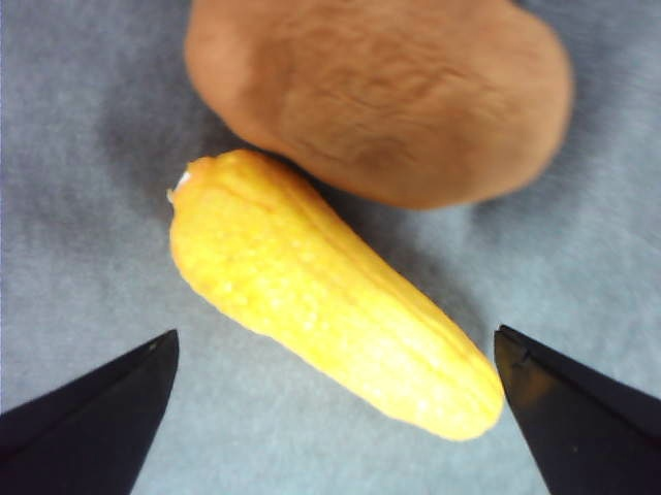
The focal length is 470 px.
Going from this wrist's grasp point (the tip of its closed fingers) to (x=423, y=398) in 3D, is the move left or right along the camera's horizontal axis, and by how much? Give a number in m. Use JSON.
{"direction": "right", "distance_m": 0.026}

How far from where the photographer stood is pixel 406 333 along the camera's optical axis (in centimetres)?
13.4

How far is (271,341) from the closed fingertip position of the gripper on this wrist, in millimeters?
47

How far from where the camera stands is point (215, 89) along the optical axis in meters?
0.107

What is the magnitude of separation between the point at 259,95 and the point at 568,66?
117 mm

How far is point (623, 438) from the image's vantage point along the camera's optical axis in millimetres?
83

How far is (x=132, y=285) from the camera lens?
0.156 meters

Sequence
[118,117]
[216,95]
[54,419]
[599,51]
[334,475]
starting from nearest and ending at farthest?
[54,419] < [216,95] < [118,117] < [599,51] < [334,475]

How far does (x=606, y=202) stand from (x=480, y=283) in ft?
0.187

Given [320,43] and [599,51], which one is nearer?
[320,43]

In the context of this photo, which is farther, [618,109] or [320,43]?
[618,109]

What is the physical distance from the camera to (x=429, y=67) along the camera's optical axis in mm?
97

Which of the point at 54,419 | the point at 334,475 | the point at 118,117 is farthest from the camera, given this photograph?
the point at 334,475

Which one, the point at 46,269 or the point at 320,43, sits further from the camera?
the point at 46,269

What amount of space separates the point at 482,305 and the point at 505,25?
0.110 m

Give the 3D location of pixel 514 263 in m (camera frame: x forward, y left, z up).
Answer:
(0.181, -0.068, -0.006)

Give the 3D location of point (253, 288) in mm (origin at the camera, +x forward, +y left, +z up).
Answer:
(119, 22, -10)

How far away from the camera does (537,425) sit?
111mm

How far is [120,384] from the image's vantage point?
10.0 cm

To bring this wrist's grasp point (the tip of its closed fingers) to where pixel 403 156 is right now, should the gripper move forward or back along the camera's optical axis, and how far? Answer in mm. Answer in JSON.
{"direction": "back", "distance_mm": 28}

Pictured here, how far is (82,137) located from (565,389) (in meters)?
0.145

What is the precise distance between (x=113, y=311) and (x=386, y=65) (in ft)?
0.395

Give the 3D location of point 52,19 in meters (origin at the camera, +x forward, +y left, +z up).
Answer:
(0.131, 0.080, 0.064)

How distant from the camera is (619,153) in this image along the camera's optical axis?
17.5cm

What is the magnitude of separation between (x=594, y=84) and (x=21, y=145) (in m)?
0.188

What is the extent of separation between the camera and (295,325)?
12.5cm

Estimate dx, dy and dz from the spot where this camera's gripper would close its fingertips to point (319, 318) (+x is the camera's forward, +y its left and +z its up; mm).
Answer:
(-8, 5, 8)
